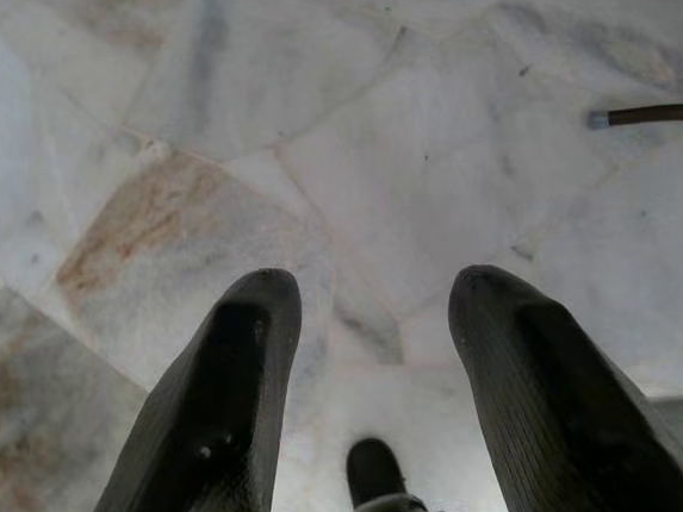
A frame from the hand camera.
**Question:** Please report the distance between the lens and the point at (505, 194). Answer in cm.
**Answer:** roughly 70.8 centimetres

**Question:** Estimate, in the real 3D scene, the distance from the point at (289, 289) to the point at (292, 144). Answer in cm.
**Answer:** roughly 66.9 centimetres

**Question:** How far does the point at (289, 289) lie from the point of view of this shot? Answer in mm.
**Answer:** roughly 101 millimetres

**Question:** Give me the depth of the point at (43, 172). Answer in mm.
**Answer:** roughly 766 millimetres

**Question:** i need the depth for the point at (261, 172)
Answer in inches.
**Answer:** roughly 29.0 inches

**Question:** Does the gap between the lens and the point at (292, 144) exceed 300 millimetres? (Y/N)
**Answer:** Y

